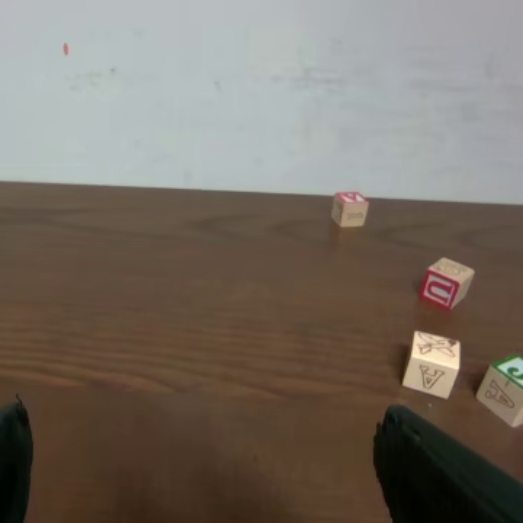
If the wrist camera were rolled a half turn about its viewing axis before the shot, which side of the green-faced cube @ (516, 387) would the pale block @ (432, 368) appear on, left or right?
Right

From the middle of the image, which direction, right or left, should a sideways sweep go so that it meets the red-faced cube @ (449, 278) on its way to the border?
Right

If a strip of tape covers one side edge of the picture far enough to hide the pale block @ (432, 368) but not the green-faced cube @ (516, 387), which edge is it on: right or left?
Left

